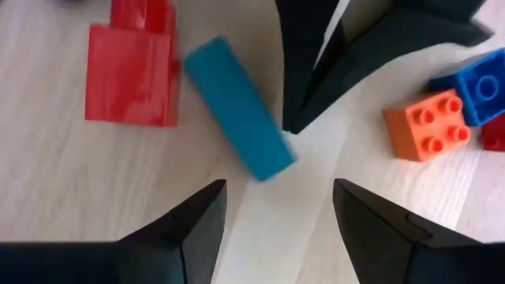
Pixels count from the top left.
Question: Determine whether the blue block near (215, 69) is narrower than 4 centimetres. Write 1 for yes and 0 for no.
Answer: 1

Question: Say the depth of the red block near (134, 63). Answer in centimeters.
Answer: 10.1 centimetres

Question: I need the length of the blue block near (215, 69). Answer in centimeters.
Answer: 7.1 centimetres

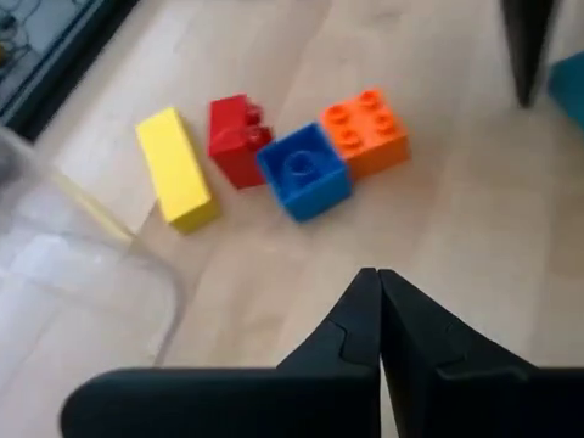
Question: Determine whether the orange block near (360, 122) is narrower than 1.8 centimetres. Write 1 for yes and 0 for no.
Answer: 0

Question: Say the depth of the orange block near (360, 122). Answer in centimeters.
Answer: 18.1 centimetres

